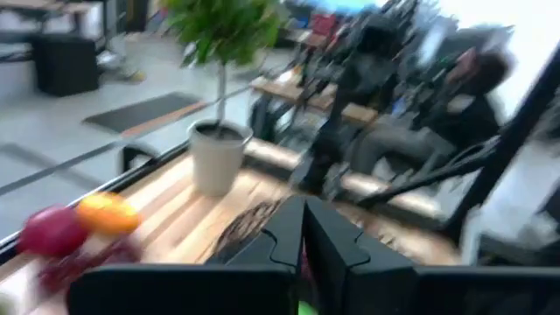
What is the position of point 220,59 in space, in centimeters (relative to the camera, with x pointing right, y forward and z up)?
(-10.8, 50.1, 17.8)

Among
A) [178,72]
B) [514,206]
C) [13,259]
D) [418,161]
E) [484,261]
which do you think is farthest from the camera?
[178,72]

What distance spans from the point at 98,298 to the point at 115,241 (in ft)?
1.57

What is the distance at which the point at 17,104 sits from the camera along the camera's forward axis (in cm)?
266.8

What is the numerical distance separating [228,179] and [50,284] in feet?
1.17

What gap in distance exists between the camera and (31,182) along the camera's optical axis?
1828mm

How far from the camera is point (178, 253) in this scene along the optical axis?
1.632ft

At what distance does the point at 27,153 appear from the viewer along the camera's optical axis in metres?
2.08

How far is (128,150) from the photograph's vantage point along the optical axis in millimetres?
689

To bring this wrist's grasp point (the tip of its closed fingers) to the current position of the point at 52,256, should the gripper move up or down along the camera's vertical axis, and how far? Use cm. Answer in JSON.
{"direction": "down", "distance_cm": 12.1}

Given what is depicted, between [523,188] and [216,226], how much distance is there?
14.391 feet

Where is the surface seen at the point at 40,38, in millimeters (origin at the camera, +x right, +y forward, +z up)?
(-2315, 2691, 1168)

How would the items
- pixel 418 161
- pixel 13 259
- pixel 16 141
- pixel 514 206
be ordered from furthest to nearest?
pixel 514 206 > pixel 16 141 > pixel 418 161 > pixel 13 259

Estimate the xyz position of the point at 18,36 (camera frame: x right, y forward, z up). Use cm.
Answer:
(-276.6, 295.4, 129.8)

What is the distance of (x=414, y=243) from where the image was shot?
673 mm

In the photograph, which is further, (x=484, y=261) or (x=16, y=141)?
(x=16, y=141)

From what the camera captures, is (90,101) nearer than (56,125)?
No

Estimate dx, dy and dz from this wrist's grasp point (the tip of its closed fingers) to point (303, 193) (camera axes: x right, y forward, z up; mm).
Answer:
(47, 644, -71)

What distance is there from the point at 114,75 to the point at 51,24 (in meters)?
0.86

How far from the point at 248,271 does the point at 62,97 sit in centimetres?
385.9

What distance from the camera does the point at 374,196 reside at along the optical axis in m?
0.74

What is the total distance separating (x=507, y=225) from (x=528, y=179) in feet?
5.65

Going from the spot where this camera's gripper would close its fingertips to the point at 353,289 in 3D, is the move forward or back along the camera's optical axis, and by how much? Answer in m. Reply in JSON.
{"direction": "back", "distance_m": 0.053}

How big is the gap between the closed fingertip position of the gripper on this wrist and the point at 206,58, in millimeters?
453

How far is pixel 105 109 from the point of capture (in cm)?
300.2

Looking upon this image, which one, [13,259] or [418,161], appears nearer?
[13,259]

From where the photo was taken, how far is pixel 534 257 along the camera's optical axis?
696mm
